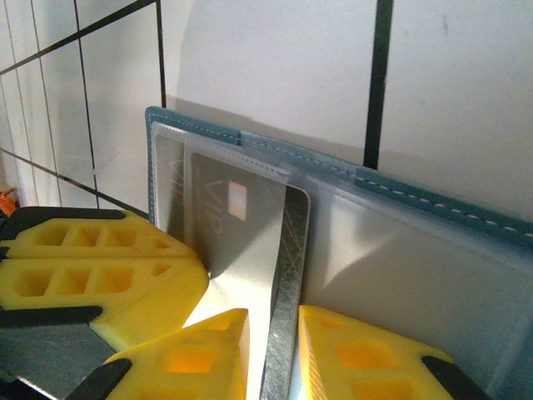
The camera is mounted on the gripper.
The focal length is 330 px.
the card holder @ (420, 262) side relative to gripper (left/right) ... Right.
camera depth of the card holder @ (420, 262) ... 74 mm.
